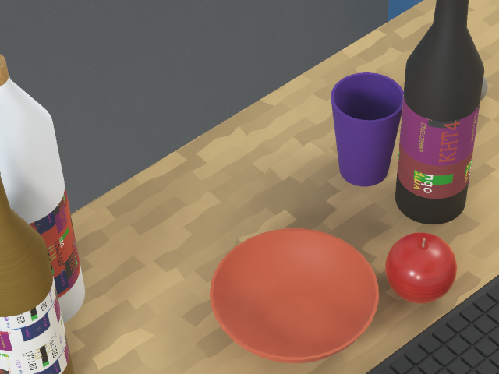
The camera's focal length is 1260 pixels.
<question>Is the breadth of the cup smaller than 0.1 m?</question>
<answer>yes</answer>
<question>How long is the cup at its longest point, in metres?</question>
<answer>A ruler laid along the cup would read about 0.12 m.</answer>
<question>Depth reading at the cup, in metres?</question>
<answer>The cup is at a depth of 1.31 m.</answer>
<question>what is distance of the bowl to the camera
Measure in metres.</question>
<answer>In camera coordinates, the bowl has a depth of 1.27 m.</answer>
